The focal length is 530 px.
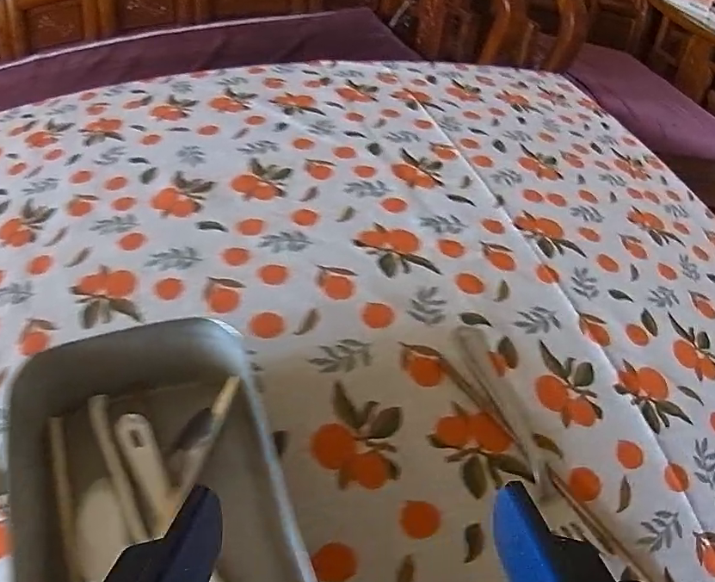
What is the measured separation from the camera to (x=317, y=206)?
0.412 meters

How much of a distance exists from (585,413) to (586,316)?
8.7 cm

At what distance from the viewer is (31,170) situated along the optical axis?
430 mm

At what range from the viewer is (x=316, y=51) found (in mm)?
942

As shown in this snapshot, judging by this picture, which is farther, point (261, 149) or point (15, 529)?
point (261, 149)

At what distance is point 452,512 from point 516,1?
748 millimetres

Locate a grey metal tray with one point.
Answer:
(275, 490)

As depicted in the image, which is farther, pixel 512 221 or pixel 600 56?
pixel 600 56

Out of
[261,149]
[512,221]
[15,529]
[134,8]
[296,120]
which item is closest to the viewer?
[15,529]

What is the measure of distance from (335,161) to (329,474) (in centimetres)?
29.2

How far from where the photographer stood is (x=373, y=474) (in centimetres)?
26.0

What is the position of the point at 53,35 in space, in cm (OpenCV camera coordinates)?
(-68.9, -61.3, 97.4)

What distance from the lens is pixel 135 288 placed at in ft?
1.094

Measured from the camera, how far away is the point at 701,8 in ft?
4.247

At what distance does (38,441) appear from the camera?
0.228 metres

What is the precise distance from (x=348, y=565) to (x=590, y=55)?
4.397 ft

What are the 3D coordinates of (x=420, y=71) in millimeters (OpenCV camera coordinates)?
(80, -287, 645)

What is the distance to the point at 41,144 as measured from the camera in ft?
1.522
